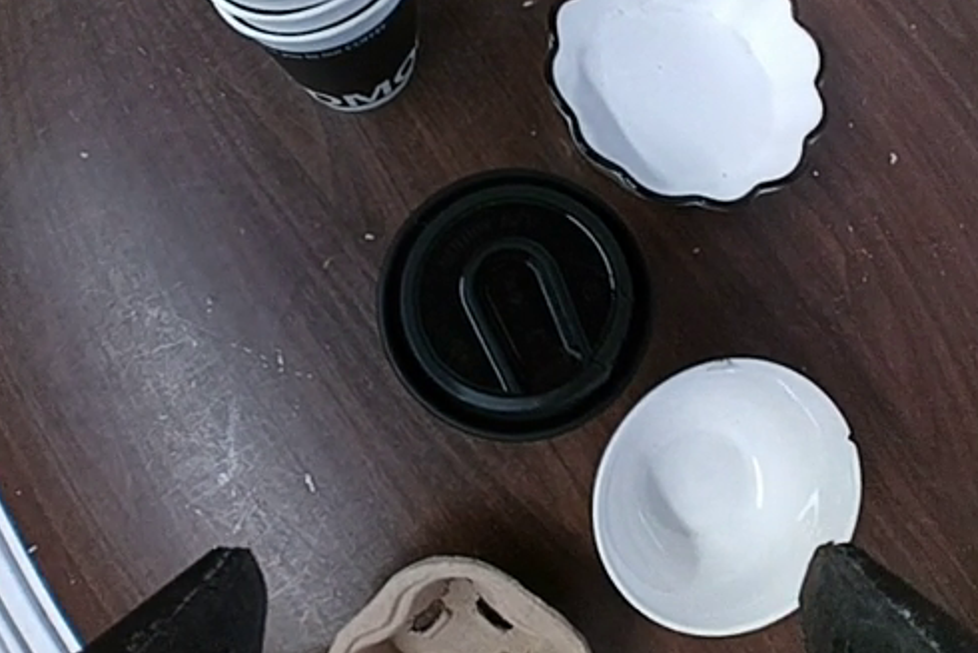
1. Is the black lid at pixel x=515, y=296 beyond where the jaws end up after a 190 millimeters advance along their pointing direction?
no
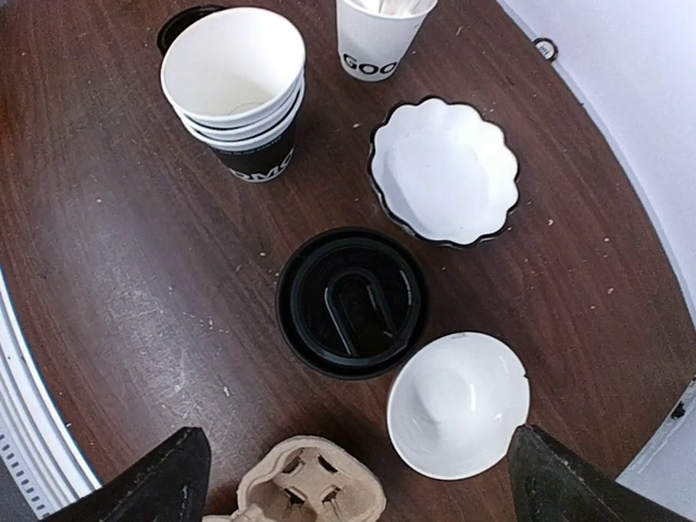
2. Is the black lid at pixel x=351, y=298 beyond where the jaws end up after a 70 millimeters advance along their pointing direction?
yes
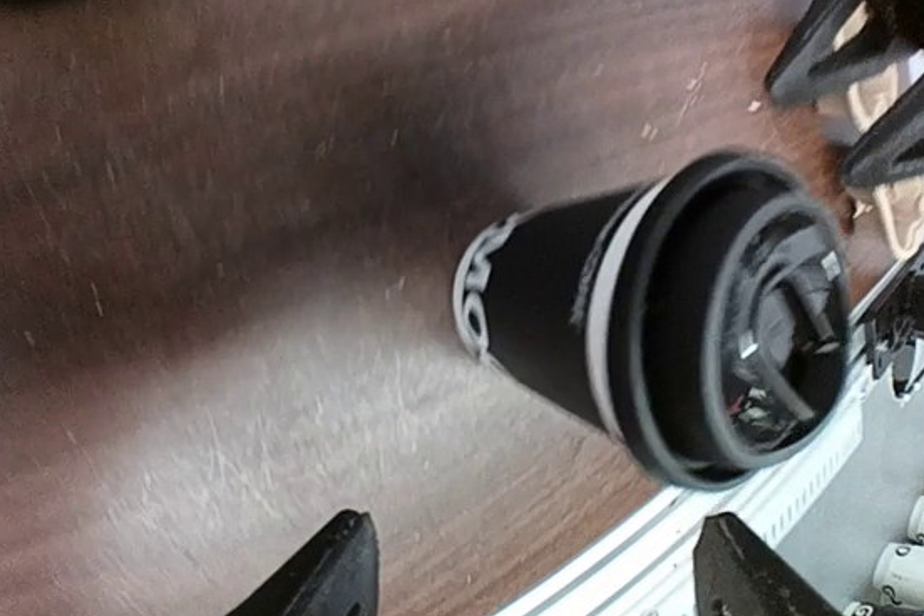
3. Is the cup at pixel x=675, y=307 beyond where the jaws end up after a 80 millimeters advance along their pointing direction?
no
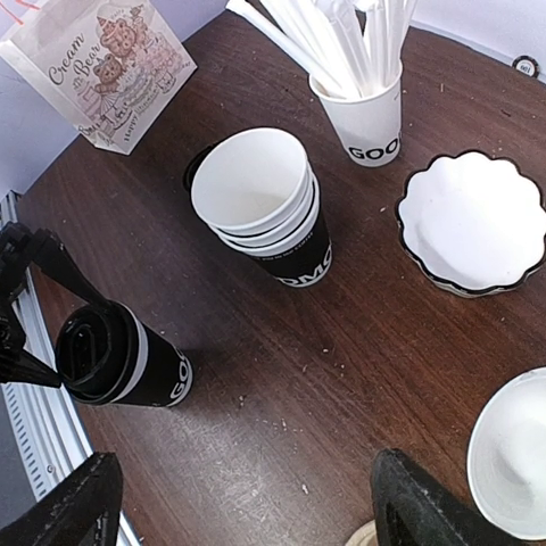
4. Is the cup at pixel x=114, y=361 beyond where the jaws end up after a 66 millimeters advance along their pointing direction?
yes
